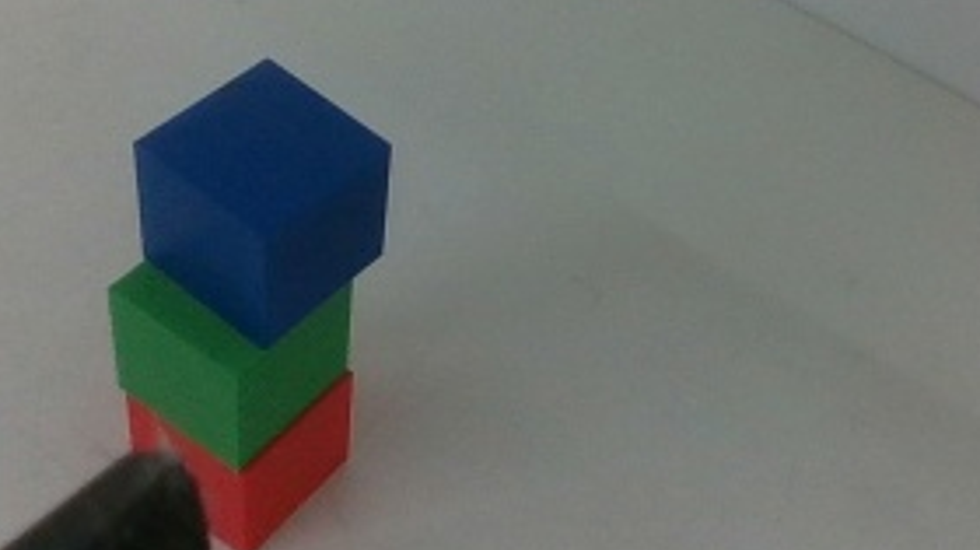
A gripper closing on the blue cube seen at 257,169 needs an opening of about 6.9 cm.
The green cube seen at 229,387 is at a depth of 45.4 cm.
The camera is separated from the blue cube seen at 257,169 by 43.9 cm.
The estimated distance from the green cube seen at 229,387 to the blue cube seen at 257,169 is 6.5 cm.
